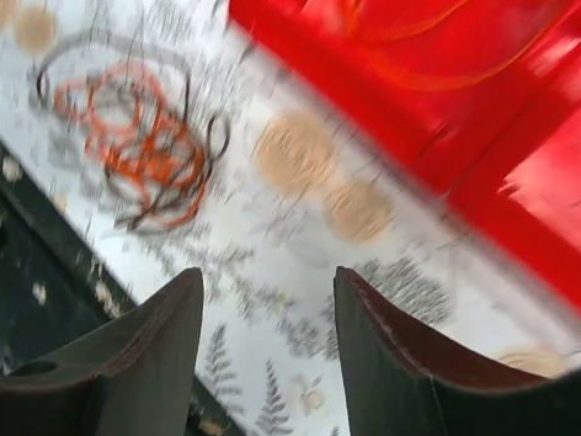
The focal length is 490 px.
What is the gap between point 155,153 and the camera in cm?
25.1

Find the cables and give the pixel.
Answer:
(132, 144)

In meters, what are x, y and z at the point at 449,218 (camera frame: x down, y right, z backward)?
(0.000, 0.070, -0.214)

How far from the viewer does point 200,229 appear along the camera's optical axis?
24.4 centimetres

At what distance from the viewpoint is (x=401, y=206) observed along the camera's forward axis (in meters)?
0.22

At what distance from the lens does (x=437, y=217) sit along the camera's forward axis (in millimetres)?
215

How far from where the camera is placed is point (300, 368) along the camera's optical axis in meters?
0.23

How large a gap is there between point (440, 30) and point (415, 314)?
126mm

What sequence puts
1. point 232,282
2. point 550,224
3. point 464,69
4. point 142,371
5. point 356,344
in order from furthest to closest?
point 232,282 → point 464,69 → point 550,224 → point 356,344 → point 142,371

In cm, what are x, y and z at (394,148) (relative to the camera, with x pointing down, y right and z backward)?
(-2.7, 4.0, -18.9)

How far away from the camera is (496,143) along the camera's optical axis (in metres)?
0.15

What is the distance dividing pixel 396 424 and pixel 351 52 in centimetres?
14.3

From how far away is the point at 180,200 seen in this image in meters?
0.25

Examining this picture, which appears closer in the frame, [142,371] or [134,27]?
[142,371]

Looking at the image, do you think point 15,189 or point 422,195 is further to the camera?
point 15,189

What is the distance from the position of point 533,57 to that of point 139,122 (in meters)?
0.19

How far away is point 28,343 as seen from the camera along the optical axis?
0.27 m

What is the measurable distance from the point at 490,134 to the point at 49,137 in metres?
0.23
